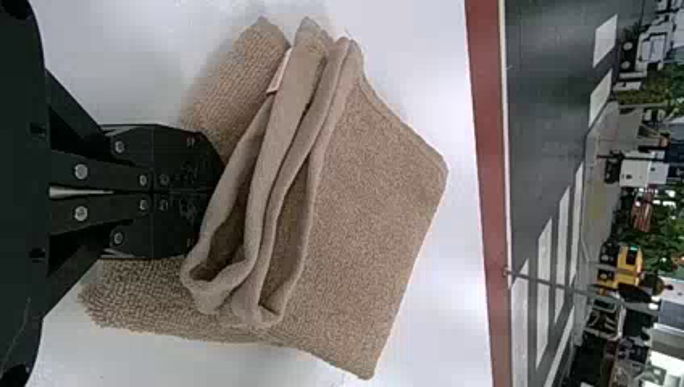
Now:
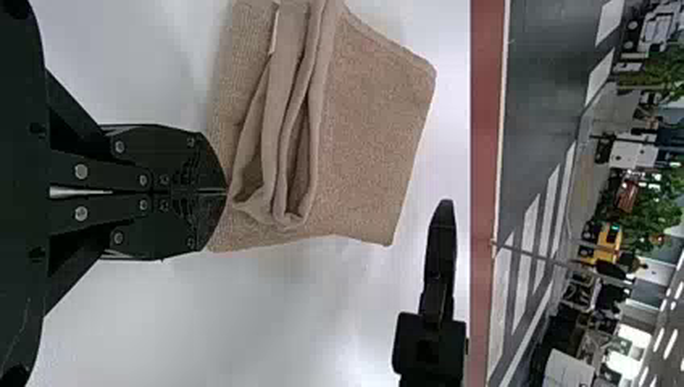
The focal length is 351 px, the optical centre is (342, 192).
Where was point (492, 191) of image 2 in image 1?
[503, 218]
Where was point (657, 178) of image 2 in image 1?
[671, 194]
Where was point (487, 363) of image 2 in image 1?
out of view
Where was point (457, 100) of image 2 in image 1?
[461, 131]
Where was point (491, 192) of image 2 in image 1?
[501, 219]
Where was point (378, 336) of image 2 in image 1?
out of view
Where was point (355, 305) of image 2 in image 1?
out of view
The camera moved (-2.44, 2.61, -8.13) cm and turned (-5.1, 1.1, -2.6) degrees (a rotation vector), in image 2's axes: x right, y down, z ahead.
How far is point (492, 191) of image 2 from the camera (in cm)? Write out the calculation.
Same point in image 1: (503, 218)
Lens distortion: small
Corrected for the turn = (503, 218) rotated by (5.1, -1.1, 2.6) degrees = (494, 194)
Parallax in y = 194 - 191 = 3 px, too small to triangulate
Depth by eye ~ 321.7 cm
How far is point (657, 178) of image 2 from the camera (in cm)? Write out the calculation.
Same point in image 1: (671, 194)
Lens distortion: small
Corrected for the turn = (671, 194) rotated by (5.1, -1.1, 2.6) degrees = (659, 178)
Parallax in x = 659 - 657 = 2 px, too small to triangulate
Depth by eye ~ 904.3 cm
